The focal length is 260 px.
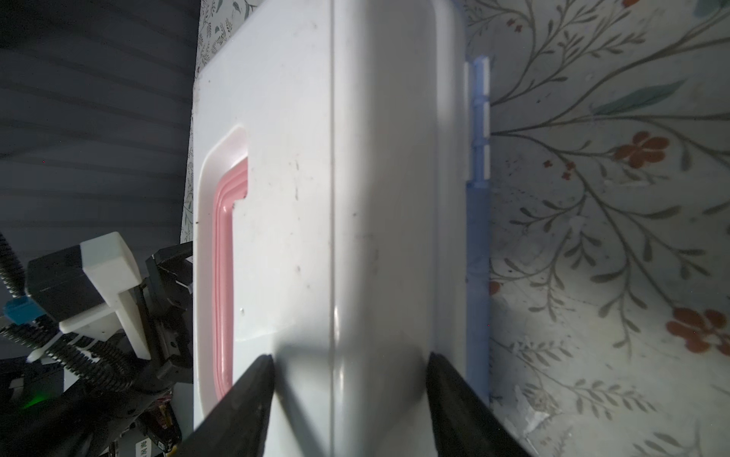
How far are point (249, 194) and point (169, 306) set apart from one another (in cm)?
17.9

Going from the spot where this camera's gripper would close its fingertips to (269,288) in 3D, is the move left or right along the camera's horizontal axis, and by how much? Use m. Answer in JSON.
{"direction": "left", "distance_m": 0.029}

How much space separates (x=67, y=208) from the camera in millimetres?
509

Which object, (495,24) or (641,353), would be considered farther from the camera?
(495,24)

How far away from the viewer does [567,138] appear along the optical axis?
0.444ft

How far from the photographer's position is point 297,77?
80 mm

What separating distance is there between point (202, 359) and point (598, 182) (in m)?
0.230

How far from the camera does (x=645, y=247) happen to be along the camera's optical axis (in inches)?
4.59

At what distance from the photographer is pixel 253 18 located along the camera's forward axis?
100 mm

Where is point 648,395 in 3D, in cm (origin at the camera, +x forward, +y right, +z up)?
(11.6, 13.5, -7.3)

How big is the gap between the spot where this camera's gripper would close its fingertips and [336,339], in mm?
30

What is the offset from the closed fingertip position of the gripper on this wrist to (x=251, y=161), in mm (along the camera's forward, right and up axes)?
(8, -39, 73)

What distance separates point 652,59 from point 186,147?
0.746 metres

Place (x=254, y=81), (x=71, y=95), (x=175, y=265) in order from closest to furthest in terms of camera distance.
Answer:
(x=254, y=81), (x=175, y=265), (x=71, y=95)

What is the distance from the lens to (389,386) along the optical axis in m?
0.077

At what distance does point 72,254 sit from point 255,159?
0.155 metres

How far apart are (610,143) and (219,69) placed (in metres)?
0.193

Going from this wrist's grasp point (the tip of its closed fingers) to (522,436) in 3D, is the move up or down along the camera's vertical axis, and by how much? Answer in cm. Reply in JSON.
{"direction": "down", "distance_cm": 6.5}

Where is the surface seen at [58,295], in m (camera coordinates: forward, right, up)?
(0.151, -0.174, -0.040)

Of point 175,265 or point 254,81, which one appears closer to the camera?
point 254,81

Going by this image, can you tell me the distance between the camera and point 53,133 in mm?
469

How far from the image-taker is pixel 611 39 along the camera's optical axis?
0.409 feet

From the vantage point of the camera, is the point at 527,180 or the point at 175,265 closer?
the point at 527,180

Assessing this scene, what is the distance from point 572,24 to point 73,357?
371 millimetres

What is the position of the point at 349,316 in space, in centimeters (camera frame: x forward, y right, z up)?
(7.1, -0.1, -2.4)

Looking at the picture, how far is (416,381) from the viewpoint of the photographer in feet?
0.275

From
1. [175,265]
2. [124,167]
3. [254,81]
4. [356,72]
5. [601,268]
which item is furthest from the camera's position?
[124,167]
